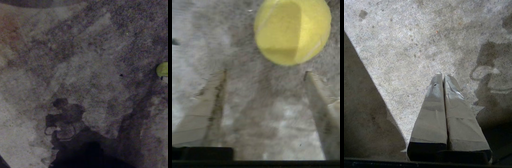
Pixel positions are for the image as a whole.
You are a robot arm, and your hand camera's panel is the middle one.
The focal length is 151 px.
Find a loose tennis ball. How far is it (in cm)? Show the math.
Pixel: (292, 31)
Endpoints: (254, 32), (330, 32)
Apparent span = 330 - 254 = 76 px
True span ≈ 6.4 cm
Distance from the camera = focal length × true span / apparent span = 151 × 6.4 / 76 = 12.7 cm
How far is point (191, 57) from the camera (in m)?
0.24
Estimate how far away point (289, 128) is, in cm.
27.0
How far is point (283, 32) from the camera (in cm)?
12.3
